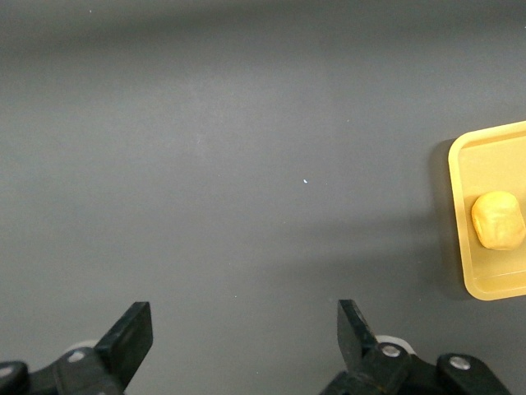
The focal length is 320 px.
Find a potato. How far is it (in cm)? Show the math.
Pixel: (498, 220)
Opposite edges: (488, 193), (507, 249)
Size in the image = sqrt((507 - 488)^2 + (249 - 193)^2) = 59 px
Actual size ≈ 8.6 cm
Distance from the camera = focal length * actual size / size in the image = 320 * 8.6 / 59 = 46.6 cm
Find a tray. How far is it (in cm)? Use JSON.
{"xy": [493, 148], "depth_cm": 48.4}
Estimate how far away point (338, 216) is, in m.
0.509
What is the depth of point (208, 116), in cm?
49.9
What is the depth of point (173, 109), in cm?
50.0
